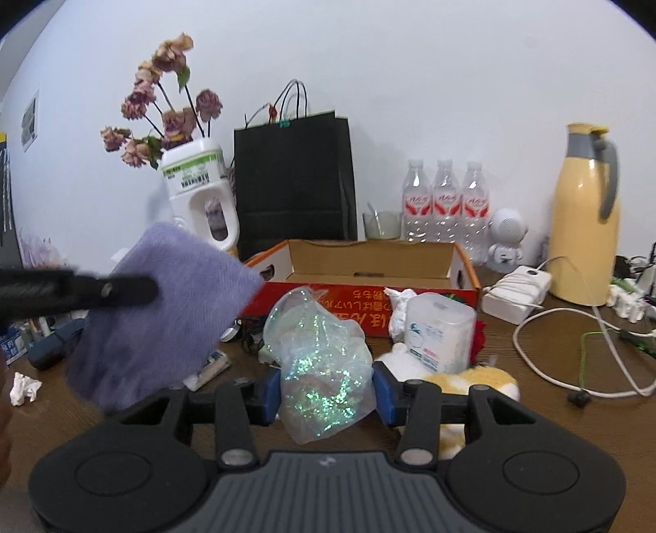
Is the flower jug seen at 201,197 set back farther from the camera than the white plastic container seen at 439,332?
yes

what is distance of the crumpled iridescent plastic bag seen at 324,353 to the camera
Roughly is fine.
About 0.13 metres from the camera.

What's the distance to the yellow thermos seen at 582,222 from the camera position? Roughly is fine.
Somewhere near 0.36 metres.

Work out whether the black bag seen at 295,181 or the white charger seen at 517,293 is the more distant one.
The black bag, it's more distant.

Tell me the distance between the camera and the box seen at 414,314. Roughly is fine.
Maybe 0.27 metres.

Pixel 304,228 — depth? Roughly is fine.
Its depth is about 0.63 metres.

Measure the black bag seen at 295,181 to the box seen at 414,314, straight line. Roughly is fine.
Just about 0.44 metres.

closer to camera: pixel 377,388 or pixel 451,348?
The closer one is pixel 377,388.

